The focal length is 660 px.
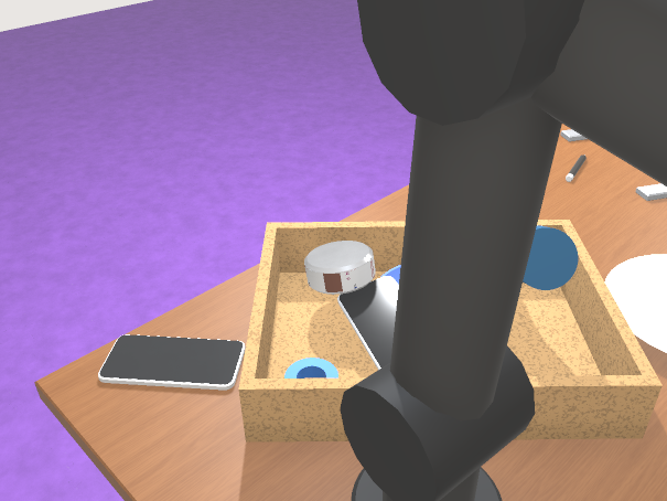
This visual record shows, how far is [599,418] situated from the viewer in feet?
2.11

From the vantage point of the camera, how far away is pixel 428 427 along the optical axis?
1.430 feet

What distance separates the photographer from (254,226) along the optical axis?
2.42 metres

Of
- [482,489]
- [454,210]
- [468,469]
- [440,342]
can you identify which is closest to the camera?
[454,210]

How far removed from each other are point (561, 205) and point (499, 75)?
82.3 centimetres

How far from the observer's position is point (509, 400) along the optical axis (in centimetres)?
47.4

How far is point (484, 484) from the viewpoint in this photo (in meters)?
0.58

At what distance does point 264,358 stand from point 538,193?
0.42m

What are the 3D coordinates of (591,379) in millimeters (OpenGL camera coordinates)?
(246, -123, -625)

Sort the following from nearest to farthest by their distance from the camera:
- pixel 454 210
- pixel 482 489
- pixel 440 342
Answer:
pixel 454 210 < pixel 440 342 < pixel 482 489

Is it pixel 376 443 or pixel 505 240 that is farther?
pixel 376 443

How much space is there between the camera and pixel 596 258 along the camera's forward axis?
0.92 m

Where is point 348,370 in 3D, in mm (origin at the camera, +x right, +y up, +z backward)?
(17, -135, -741)

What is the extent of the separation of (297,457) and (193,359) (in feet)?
0.60

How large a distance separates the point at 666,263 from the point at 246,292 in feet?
1.84

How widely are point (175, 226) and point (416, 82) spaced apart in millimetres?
2202

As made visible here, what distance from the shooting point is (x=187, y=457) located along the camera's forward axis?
0.65 metres

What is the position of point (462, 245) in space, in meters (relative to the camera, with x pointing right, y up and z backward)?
(0.071, 0.003, -0.361)

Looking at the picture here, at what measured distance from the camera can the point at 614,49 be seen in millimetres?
273

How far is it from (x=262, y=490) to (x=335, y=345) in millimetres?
206

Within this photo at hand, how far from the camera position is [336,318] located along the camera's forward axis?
2.679 feet
